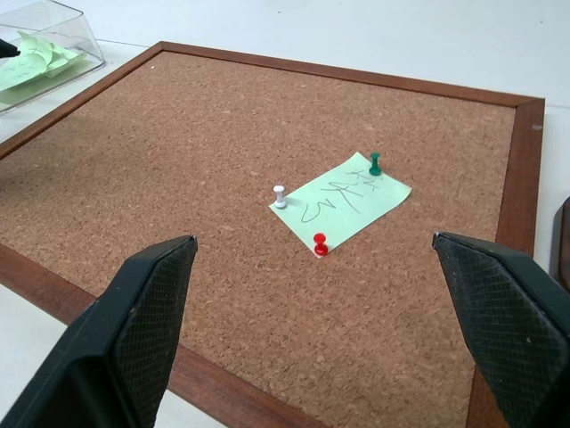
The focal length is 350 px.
Query: distance camera the spot at (541, 298)
[a] 104 millimeters
[b] 39 millimeters
[c] 63 millimeters
Result: c
Query: Need depth of the spot at (264, 227) from the camera.
[a] 133 millimeters
[b] 210 millimeters
[c] 333 millimeters
Result: b
Query: Which is the far one, the spot at (386, 309) or the green note at pixel (342, 203)?
[a] the green note at pixel (342, 203)
[b] the spot at (386, 309)
Result: a
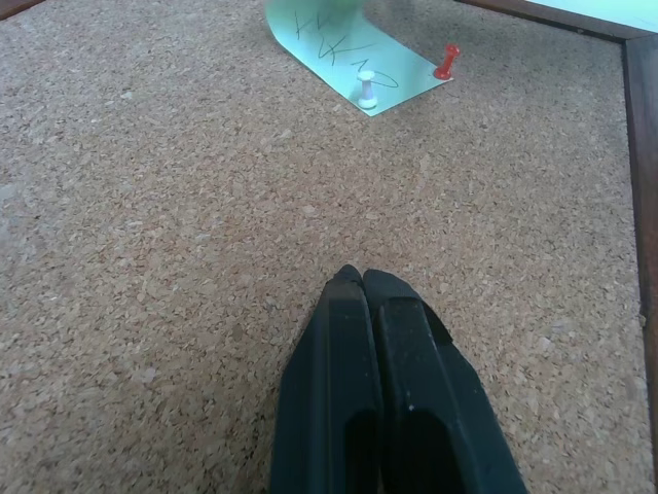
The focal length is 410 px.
Query: distance camera the red pin at pixel (446, 64)
[a] 274 millimeters
[b] 439 millimeters
[c] 171 millimeters
Result: c
Query: Need depth of the white pin at pixel (364, 91) from the camera.
[a] 154 millimeters
[b] 97 millimeters
[c] 61 millimeters
Result: a
Query: Which is the far one, the green note at pixel (350, 51) or the spot at (224, 163)?
[a] the spot at (224, 163)
[b] the green note at pixel (350, 51)
Result: b
